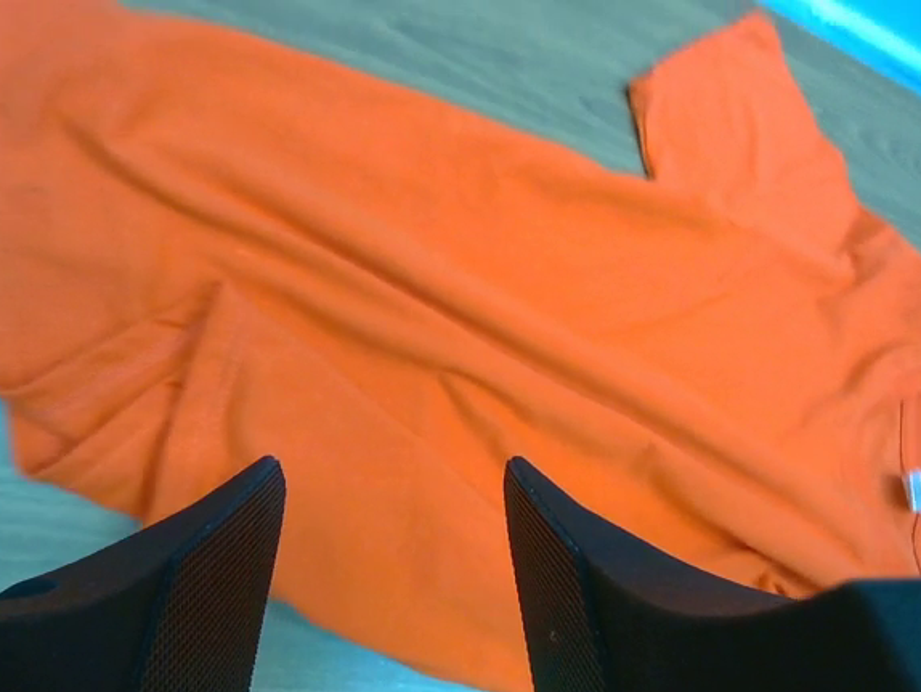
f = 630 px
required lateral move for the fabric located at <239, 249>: left
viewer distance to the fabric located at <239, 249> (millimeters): 293
